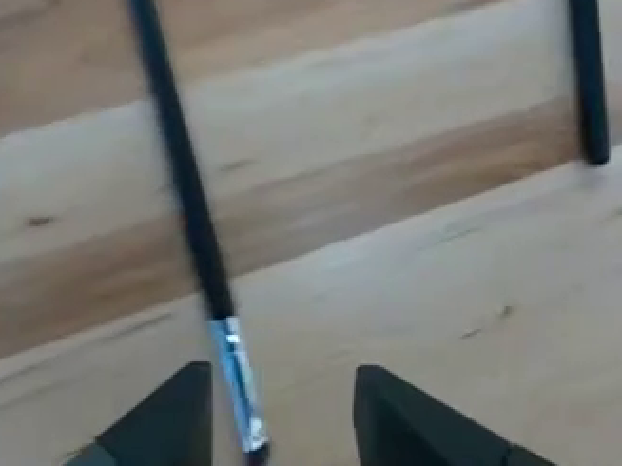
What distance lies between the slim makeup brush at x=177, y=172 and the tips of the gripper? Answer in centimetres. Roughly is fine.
approx. 6cm

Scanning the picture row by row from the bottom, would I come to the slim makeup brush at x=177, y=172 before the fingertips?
no

